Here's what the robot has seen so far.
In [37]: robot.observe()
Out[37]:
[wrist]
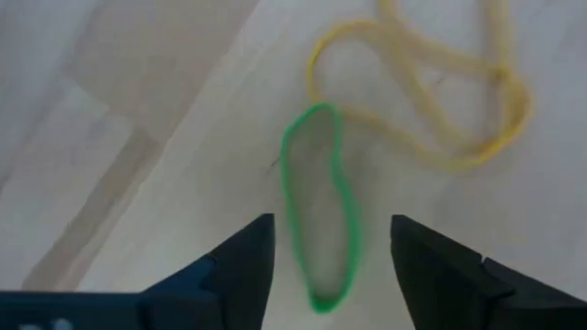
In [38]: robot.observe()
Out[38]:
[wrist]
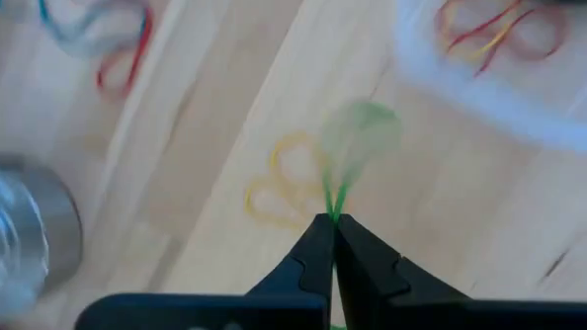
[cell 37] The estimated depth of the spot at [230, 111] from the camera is 0.12 meters.
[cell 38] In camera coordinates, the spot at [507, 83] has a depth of 0.21 meters.
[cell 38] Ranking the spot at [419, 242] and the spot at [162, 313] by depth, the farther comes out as the spot at [419, 242].
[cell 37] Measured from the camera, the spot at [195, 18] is 0.12 meters away.
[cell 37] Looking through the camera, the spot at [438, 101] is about 0.11 meters away.
